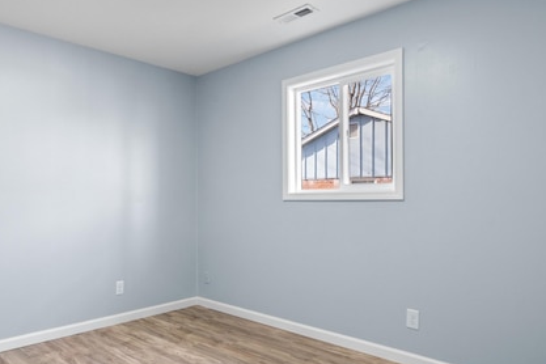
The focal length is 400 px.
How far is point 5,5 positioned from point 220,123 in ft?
7.18

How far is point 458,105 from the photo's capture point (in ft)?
9.24

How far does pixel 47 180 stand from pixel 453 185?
3.12 m

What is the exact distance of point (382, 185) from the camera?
3232mm

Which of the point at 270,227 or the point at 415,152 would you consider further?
the point at 270,227

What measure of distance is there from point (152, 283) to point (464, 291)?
110 inches

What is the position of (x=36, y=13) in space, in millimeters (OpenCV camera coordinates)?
(-1789, -1270, 2845)

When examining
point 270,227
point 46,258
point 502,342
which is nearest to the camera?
point 502,342

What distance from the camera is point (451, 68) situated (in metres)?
2.85

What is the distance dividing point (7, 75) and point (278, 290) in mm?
2959

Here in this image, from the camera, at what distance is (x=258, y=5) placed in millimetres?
2974

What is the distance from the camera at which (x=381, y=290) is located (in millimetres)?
3102

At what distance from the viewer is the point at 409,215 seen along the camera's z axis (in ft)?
9.85

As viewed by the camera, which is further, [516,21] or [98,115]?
[98,115]

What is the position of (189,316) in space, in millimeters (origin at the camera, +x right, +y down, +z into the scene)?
(-868, 1379, 3969)

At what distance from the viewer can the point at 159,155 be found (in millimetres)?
4149

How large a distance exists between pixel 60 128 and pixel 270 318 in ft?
8.47

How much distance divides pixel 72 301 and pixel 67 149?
1.36 metres

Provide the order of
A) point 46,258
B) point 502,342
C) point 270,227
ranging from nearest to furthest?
point 502,342 < point 46,258 < point 270,227

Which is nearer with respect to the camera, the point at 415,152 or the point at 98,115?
the point at 415,152

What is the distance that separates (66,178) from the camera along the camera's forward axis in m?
3.33

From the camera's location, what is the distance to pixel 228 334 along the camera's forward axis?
347cm

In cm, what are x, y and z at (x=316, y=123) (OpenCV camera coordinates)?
(37, -52, 371)
